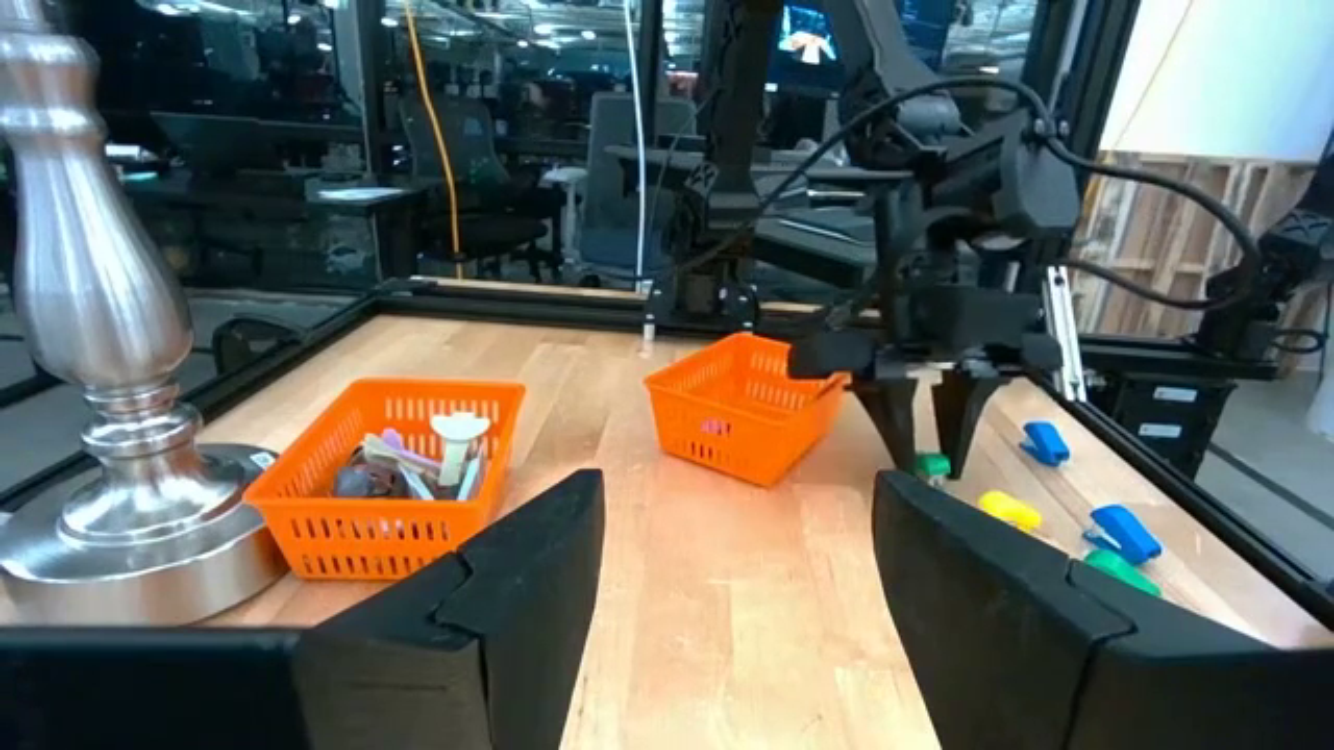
**Looking at the picture, what's the actual width of the small orange basket located at (349, 538)? Report lengths in inches.**
4.7 inches

**How far into the scene is the small orange basket located at (349, 538), counting from the camera? Report lengths in inches.**
13.1 inches

